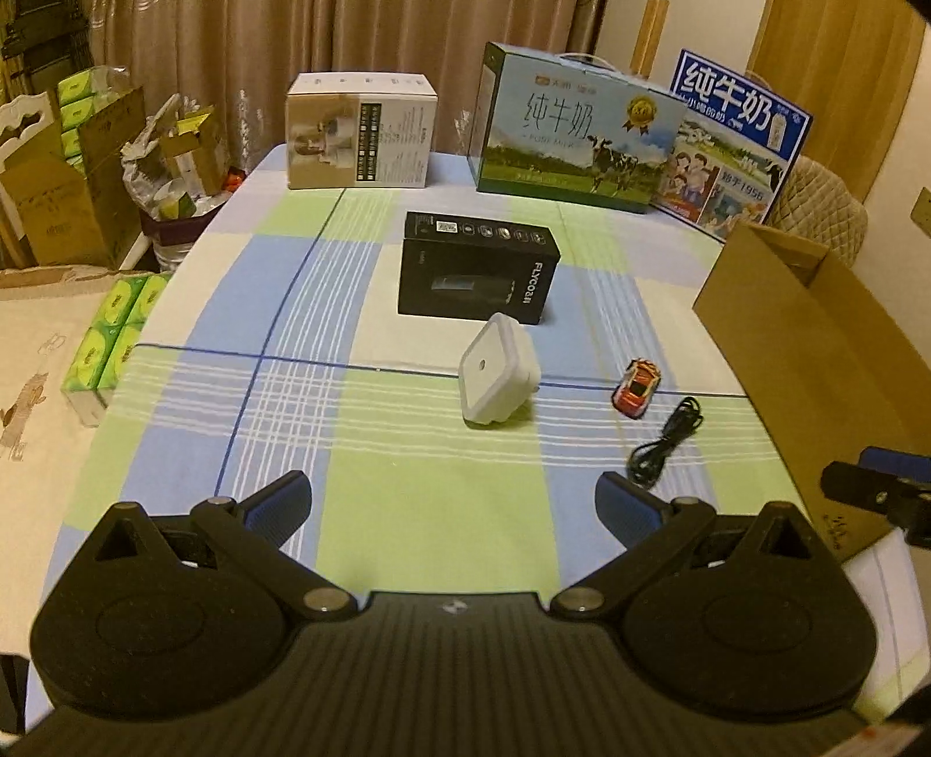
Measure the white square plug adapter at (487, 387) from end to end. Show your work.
Real span ≈ 7.6 cm
Edge pixels: (464, 419), (528, 332)
Span in the image = √((528 - 464)² + (419 - 332)²) = 108 px
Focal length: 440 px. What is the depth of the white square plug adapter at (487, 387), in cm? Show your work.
Distance = focal length × real span / span in the image = 440 × 7.6 / 108 = 31.0 cm
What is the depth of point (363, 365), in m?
0.34
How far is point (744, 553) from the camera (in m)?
0.06
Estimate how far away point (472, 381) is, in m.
0.32
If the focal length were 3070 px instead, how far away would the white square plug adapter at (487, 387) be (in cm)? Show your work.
Distance = focal length × real span / span in the image = 3070 × 7.6 / 108 = 216.0 cm
